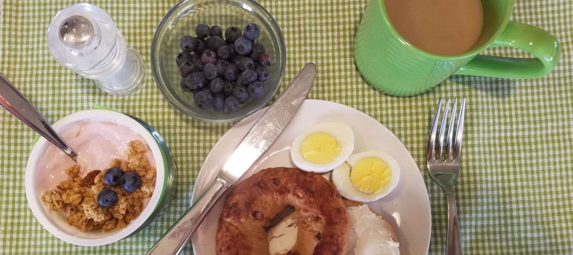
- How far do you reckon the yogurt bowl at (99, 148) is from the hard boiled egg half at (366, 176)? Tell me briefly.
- It comes to 0.192 metres.
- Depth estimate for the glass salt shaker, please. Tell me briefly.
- Maybe 0.298 metres.
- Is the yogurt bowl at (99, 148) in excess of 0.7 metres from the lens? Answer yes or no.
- No.
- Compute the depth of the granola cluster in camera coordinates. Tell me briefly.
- Around 0.311 metres.
